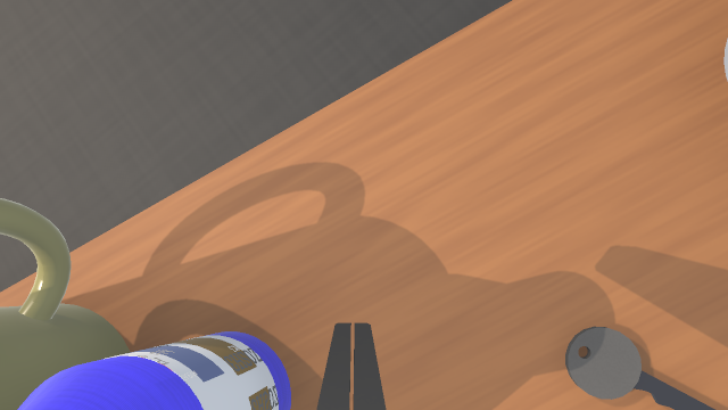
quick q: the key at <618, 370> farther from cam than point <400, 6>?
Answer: no
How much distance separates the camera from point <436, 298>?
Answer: approximately 7.2 inches
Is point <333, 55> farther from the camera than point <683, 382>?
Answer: yes
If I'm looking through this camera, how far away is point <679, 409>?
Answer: approximately 6.4 inches
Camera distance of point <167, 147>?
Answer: approximately 8.2 inches
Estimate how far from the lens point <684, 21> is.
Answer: approximately 7.2 inches
